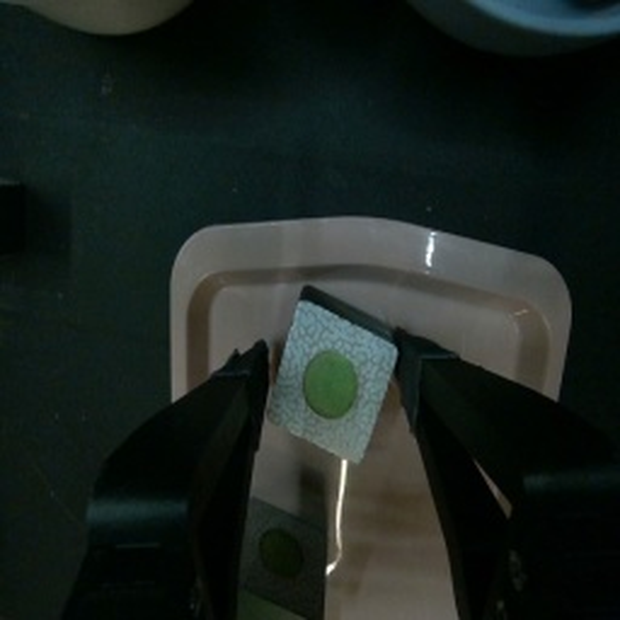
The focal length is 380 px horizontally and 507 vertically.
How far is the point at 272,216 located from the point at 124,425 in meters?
0.09

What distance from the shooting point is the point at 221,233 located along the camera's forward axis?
14.0 centimetres

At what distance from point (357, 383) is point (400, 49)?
0.09 metres

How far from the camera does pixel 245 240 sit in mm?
139

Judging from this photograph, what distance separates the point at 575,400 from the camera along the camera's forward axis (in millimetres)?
147

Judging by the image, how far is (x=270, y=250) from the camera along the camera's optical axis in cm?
13.9

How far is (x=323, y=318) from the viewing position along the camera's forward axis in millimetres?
129

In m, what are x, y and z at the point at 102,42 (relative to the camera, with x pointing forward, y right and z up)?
(0.140, -0.078, 0.074)

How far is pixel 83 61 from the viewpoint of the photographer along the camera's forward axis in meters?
0.14

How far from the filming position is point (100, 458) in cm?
16.6

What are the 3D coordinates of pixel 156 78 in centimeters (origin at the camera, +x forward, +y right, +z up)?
(14.0, -5.8, 6.4)

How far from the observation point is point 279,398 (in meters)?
0.14

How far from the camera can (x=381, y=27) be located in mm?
131

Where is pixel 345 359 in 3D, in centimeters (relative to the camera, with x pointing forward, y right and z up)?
(13.0, 1.1, -1.3)
